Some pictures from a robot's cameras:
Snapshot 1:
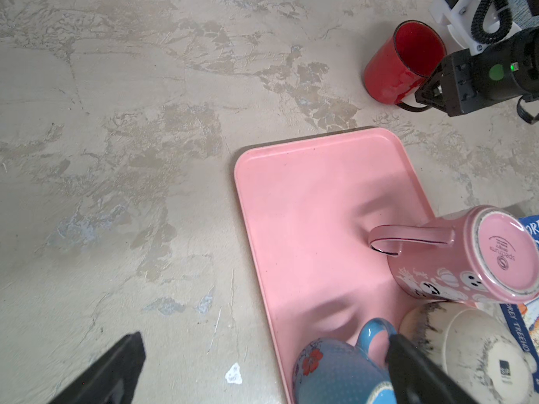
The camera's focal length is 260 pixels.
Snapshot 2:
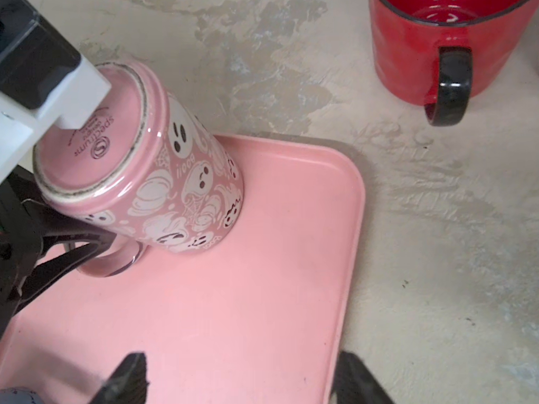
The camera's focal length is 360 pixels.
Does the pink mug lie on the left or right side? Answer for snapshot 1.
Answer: right
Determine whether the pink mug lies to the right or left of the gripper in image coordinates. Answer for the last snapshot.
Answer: left
